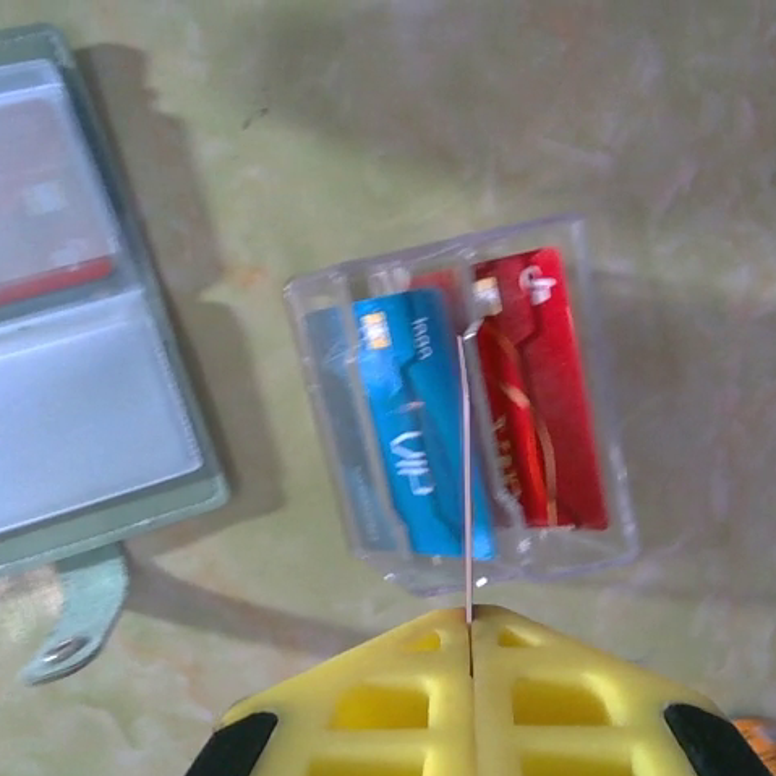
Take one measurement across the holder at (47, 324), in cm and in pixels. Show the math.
Real size ~ 18.5 cm
Edge pixels: (81, 78), (81, 668)
Size in the image = 668 - 78 = 590 px
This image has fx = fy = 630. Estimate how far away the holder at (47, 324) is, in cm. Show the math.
Distance from the camera = focal length * real size / size in the image = 630 * 18.5 / 590 = 19.8 cm
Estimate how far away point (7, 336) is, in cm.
19.3
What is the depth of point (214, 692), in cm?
23.0
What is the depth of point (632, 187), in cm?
23.8
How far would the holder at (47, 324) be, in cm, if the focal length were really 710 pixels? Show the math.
Distance from the camera = focal length * real size / size in the image = 710 * 18.5 / 590 = 22.3 cm
